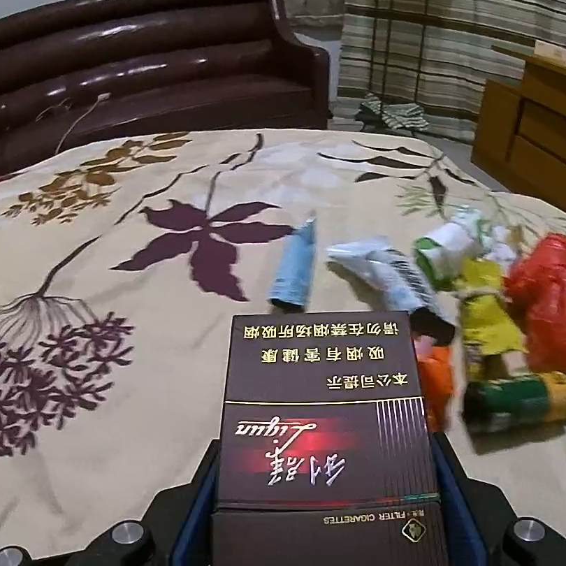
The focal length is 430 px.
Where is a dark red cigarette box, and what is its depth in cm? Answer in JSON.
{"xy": [326, 520], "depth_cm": 9.3}
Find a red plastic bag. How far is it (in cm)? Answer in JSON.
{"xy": [543, 284], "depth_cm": 21.2}
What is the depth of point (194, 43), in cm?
187.1
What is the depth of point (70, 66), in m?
1.57
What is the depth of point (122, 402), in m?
0.18
